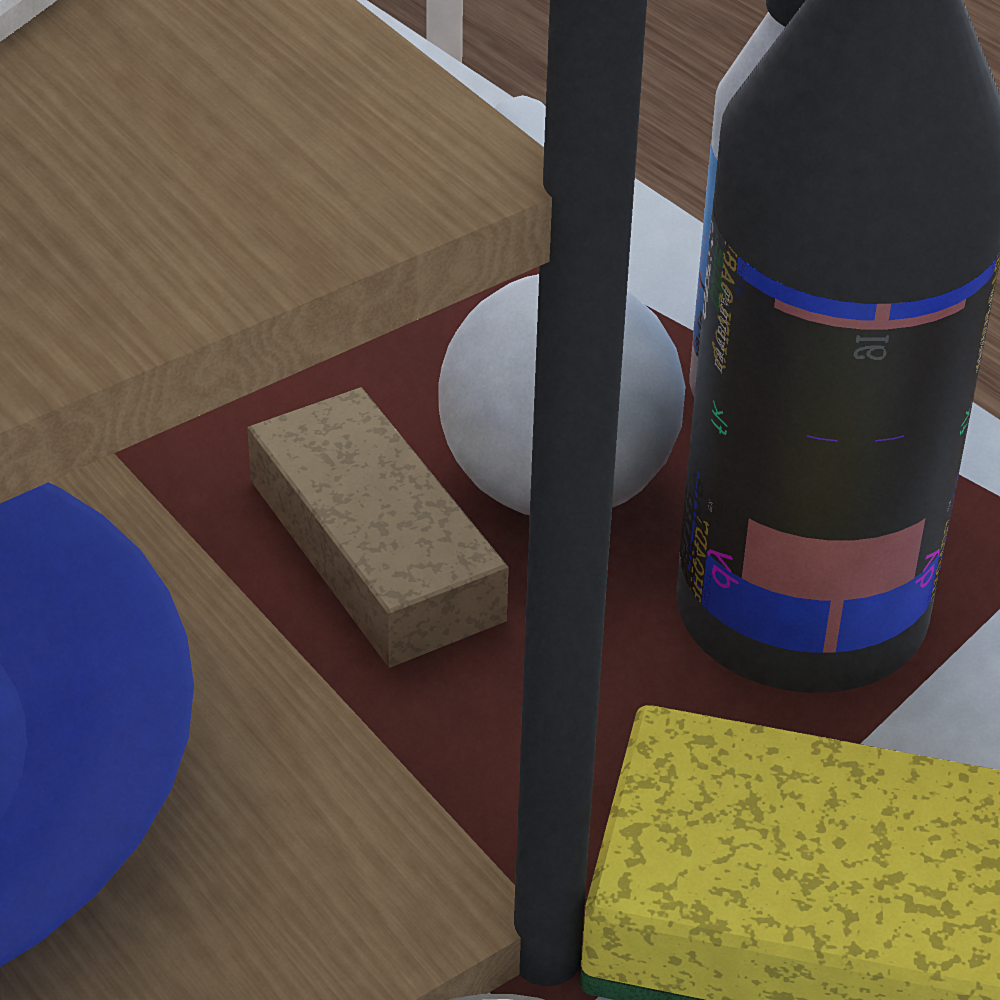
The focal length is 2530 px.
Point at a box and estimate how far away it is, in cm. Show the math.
Position in the image: (378, 526)
Edges: (316, 568), (436, 480)
Apparent size = √((436 − 316)² + (568 − 480)²) = 149 px
Actual size ≈ 4.0 cm
Distance = focal length × actual size ÷ apparent size = 2530 × 4.0 ÷ 149 = 67.9 cm
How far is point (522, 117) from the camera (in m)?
0.816
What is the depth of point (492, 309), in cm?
66.8
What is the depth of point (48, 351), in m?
0.402
